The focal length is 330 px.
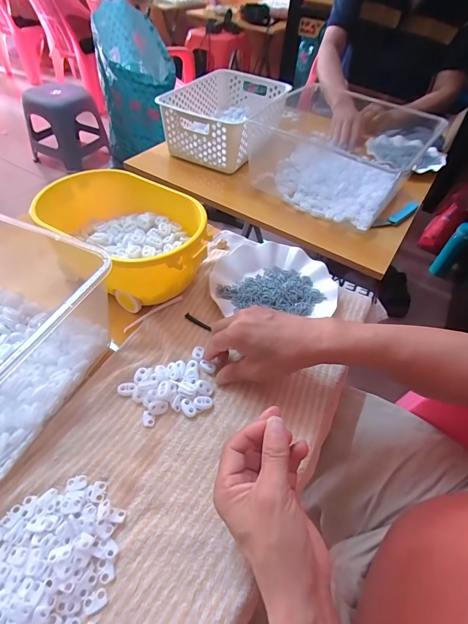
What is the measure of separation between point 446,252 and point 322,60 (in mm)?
801

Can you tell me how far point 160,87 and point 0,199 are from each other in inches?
42.79

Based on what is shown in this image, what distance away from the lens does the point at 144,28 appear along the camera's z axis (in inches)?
44.48

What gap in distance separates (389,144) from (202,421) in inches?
34.13

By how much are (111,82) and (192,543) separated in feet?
4.213

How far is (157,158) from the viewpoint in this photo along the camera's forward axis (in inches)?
30.57

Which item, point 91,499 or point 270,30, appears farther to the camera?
point 270,30

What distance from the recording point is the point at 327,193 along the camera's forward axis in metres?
0.702

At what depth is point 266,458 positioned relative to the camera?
0.270 meters

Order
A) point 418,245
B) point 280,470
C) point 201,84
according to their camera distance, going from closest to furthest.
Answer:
point 280,470, point 201,84, point 418,245

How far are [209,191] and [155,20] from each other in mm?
2058

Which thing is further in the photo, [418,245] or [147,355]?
[418,245]

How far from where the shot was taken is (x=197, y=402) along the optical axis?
0.377m

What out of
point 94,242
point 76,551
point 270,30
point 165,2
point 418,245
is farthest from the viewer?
point 165,2

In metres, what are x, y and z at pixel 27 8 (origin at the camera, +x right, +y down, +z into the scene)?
(-1.236, -1.817, 1.989)

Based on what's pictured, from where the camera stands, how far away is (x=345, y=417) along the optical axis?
450 mm

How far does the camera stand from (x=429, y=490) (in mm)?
397

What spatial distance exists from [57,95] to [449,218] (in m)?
1.821

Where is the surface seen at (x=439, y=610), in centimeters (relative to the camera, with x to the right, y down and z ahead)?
(14.8, 21.4, 23.9)

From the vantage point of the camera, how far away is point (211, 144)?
0.698 metres

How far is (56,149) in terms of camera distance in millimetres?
1571

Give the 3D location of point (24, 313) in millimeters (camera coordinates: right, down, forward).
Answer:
(-269, 2, 426)

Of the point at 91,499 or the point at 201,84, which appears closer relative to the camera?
the point at 91,499
